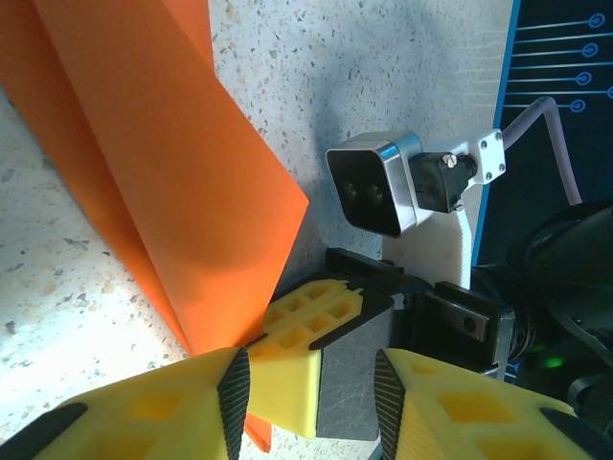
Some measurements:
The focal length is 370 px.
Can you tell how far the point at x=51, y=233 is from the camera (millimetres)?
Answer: About 99 mm
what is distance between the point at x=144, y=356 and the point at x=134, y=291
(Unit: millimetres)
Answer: About 25 mm
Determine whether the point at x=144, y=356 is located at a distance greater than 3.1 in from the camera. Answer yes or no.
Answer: Yes
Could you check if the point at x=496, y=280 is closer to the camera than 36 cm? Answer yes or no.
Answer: Yes
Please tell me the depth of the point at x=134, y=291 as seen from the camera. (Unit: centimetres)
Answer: About 12.2 cm
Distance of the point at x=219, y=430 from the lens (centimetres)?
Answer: About 6.8 cm
